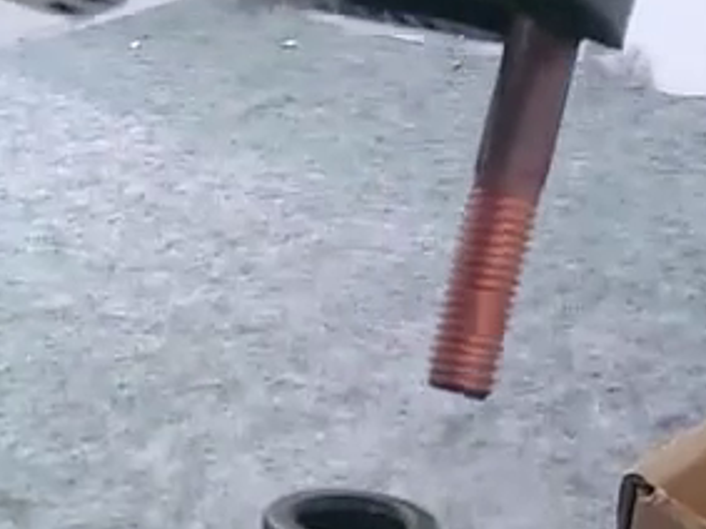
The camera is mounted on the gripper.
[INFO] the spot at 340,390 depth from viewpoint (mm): 288
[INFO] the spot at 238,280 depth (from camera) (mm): 346
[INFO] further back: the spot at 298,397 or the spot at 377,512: spot at 298,397
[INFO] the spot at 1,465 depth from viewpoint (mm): 264
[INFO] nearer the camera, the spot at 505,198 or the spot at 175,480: spot at 505,198
